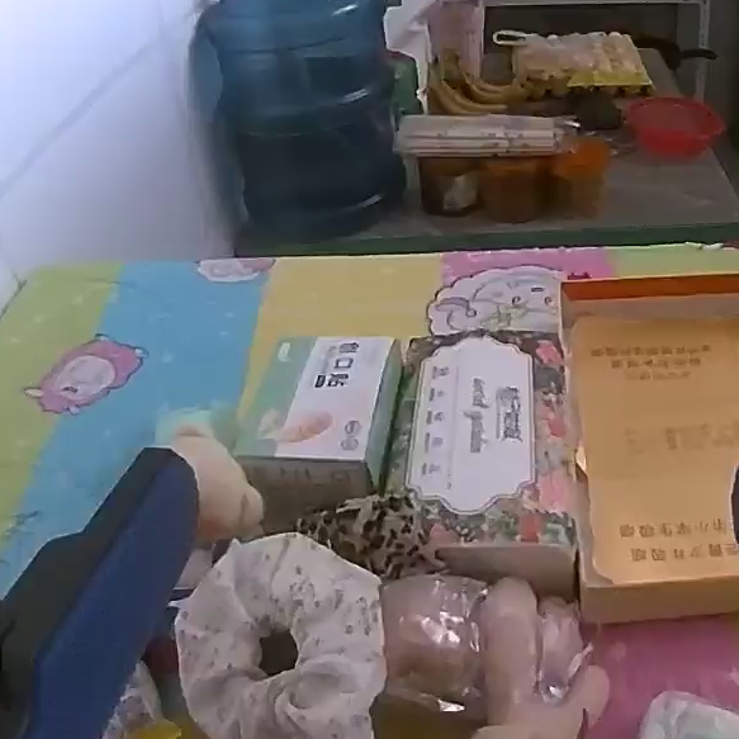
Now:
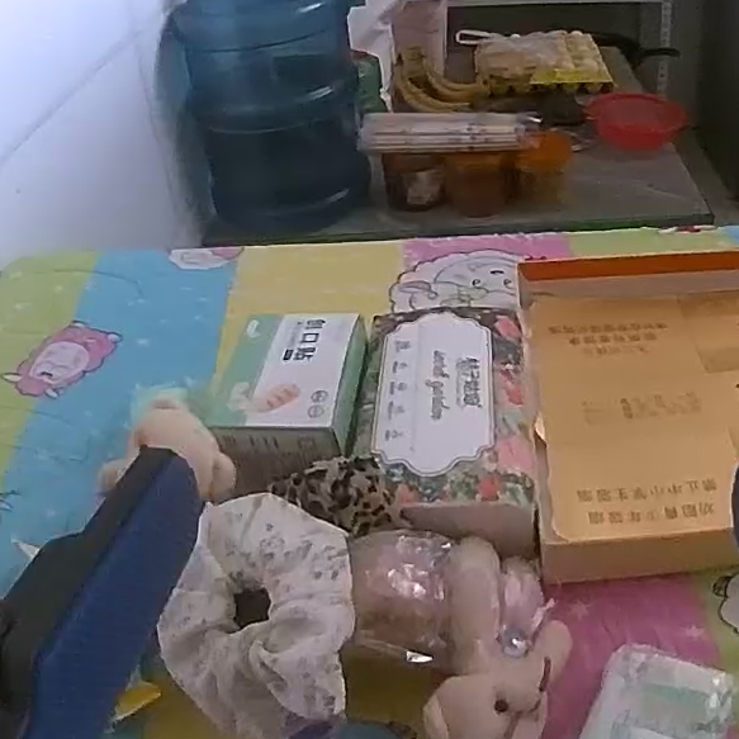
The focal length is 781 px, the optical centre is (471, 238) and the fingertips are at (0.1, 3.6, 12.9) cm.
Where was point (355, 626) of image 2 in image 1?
[387, 679]
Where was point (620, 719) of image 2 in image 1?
out of view
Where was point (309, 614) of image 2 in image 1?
[340, 670]
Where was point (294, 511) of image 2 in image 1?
[325, 553]
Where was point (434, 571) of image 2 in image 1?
[469, 617]
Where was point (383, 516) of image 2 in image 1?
[417, 557]
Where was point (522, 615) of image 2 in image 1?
[560, 661]
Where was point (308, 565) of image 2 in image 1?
[340, 618]
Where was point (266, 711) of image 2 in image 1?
out of view
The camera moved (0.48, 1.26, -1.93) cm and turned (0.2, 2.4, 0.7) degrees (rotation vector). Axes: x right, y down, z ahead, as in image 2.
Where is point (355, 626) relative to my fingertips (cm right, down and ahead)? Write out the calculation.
In image 1: (387, 679)
Lens distortion: too large to triangulate
Estimated depth ≈ 26.8 cm
Right of the camera ≈ -4.4 cm
Down from the camera ≈ 14.8 cm
From the fingertips = (right, down, depth) - fingertips = (-4.4, 14.8, 26.8) - (0.1, 3.6, 12.9) = (-4.5, 11.2, 13.9) cm
Between the fingers? no
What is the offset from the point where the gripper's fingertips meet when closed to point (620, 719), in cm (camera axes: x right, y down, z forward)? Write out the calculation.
In image 1: out of view, so can't triangulate
Estimated depth ≈ 26.0 cm
Right of the camera ≈ 5.8 cm
Down from the camera ≈ 18.9 cm
From the fingertips = (right, down, depth) - fingertips = (5.8, 18.9, 26.0) - (0.1, 3.6, 12.9) = (5.7, 15.3, 13.1) cm
Between the fingers? no
